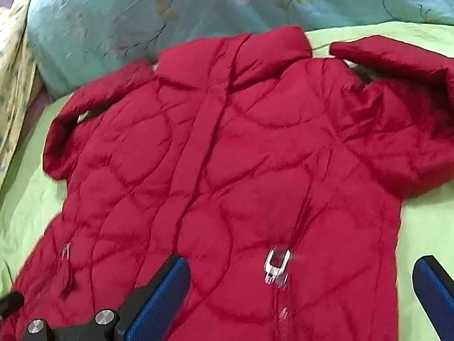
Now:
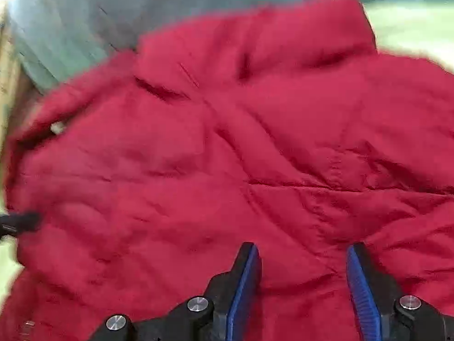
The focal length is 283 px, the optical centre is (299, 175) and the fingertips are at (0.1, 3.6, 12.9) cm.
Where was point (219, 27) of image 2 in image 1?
[216, 46]
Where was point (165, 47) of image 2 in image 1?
[177, 59]
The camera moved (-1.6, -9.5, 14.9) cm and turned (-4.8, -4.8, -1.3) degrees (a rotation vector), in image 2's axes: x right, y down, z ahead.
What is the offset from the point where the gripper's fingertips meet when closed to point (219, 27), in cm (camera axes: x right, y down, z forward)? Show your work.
In image 1: (216, 46)
Lens distortion: too large to triangulate
Depth by eye ≈ 26.1 cm
Right of the camera ≈ -8.5 cm
Down from the camera ≈ -15.7 cm
From the fingertips = (right, down, depth) - fingertips = (-8.5, -15.7, 26.1) - (0.1, 3.6, 12.9) = (-8.6, -19.3, 13.2) cm
Between the fingers? no
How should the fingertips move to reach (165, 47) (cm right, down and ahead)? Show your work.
In image 1: (177, 59)
Lens distortion: too large to triangulate
Depth by eye ≈ 26.4 cm
Right of the camera ≈ -14.8 cm
Down from the camera ≈ -14.2 cm
From the fingertips = (right, down, depth) - fingertips = (-14.8, -14.2, 26.4) - (0.1, 3.6, 12.9) = (-14.9, -17.8, 13.5) cm
Between the fingers? no
